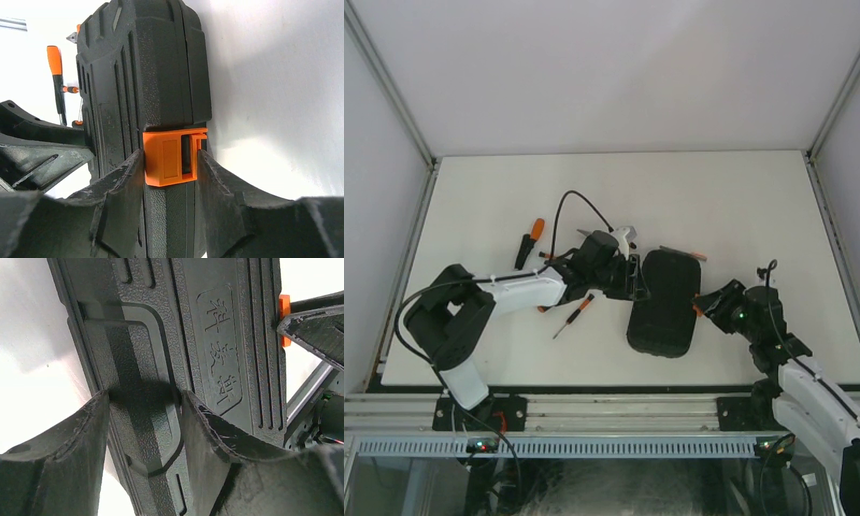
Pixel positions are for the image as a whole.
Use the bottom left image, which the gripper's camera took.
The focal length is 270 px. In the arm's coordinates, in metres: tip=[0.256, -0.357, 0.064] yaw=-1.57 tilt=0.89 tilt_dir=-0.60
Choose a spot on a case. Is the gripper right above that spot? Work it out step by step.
Case: at (202, 279)
Where the gripper would land: (144, 397)
Offset right in the picture ~ 0.030 m
Offset up in the picture ~ 0.063 m
Picture right, in the arm's axes = (cos(yaw), sin(yaw)) = (cos(-1.57), sin(-1.57)) = (0.001, -1.000)
Picture up, in the arm's axes = (-sin(yaw), cos(yaw)) = (1.000, 0.001)
Move = offset right * picture right + offset up * picture up = 0.030 * (0.001, -1.000) + 0.063 * (1.000, 0.001) = (0.063, -0.030) m
Goal = tip + move = (0.256, -0.357) + (0.063, -0.030) = (0.319, -0.387) m
Length of the move = sqrt(0.063**2 + (-0.030)**2) = 0.070 m
Lined up (within 0.02 m)? 0.070 >= 0.02, so no
